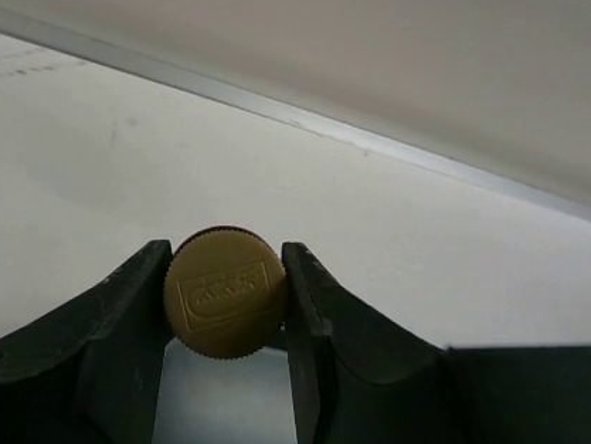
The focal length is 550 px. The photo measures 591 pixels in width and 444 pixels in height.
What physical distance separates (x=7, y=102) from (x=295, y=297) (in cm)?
40.6

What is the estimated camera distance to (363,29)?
1.386 feet

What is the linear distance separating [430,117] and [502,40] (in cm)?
12.0

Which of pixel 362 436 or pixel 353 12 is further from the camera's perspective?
pixel 353 12

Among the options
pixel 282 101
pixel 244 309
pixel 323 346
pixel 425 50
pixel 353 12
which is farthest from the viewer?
pixel 282 101

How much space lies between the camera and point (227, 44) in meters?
0.47

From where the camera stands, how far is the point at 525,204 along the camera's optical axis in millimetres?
566

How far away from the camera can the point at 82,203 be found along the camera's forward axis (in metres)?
0.42

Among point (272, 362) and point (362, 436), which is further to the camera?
point (272, 362)

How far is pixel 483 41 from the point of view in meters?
0.41

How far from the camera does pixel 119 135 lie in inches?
17.58

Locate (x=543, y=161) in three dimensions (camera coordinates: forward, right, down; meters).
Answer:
(0.559, 0.241, -0.060)

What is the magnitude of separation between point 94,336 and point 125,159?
1.252 ft

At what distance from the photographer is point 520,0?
375 mm

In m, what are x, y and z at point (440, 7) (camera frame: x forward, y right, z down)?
(0.390, 0.101, -0.151)

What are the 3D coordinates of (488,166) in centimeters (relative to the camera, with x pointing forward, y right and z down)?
(57.4, 19.3, -5.6)

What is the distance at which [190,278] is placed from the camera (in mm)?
122

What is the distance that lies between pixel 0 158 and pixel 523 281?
46.5 centimetres

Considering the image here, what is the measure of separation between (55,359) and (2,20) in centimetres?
48.1

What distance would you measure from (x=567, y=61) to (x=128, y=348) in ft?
1.39

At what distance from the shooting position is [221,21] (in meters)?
0.44

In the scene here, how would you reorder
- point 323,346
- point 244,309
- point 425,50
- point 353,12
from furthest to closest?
point 425,50 → point 353,12 → point 244,309 → point 323,346
